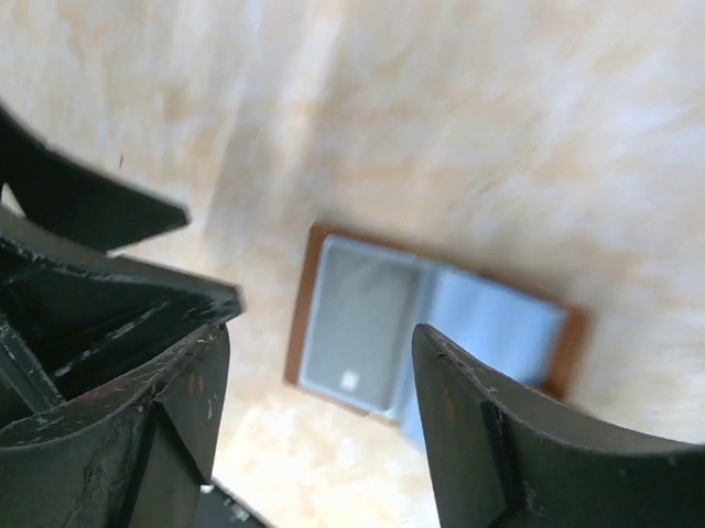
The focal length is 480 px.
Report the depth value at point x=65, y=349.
0.175 m

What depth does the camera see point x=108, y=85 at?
0.341 m

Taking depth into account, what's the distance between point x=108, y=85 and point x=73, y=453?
0.354 m

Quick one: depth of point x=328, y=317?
0.275 m

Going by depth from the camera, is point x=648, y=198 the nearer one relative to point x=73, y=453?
no

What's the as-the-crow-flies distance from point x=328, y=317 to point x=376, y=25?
0.161 m

